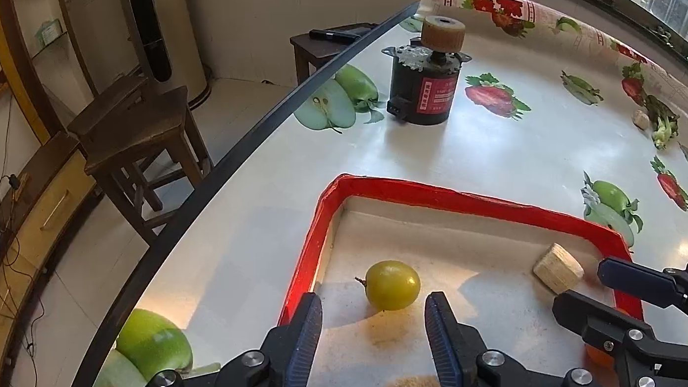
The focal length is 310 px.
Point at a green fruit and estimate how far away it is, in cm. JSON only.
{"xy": [152, 342], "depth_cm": 12.3}
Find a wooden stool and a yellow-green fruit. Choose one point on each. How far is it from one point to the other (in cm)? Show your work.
Wooden stool: at (130, 137), depth ≈ 67.9 cm
Yellow-green fruit: at (391, 284), depth ≈ 14.6 cm
Offset in the image plane ≈ 78.8 cm
Depth offset = 67.9 - 14.6 = 53.3 cm
Distance = sqrt(offset in the image plane^2 + depth offset^2) = sqrt(78.8^2 + 53.3^2) = 95.1 cm
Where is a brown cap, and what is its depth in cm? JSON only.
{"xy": [441, 33], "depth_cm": 19.2}
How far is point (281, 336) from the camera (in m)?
0.088
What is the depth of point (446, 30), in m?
0.190
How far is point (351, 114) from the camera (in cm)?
24.7
